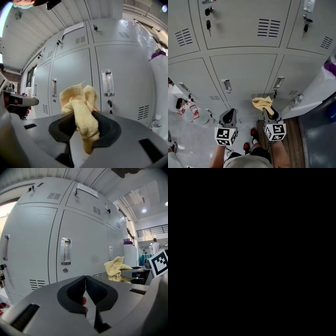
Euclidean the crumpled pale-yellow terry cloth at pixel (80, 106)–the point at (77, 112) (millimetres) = 10
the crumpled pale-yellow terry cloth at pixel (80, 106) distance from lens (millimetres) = 83
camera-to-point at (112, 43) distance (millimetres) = 200
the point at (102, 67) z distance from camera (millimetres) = 201
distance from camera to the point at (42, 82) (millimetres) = 326
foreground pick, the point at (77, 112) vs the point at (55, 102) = point at (77, 112)
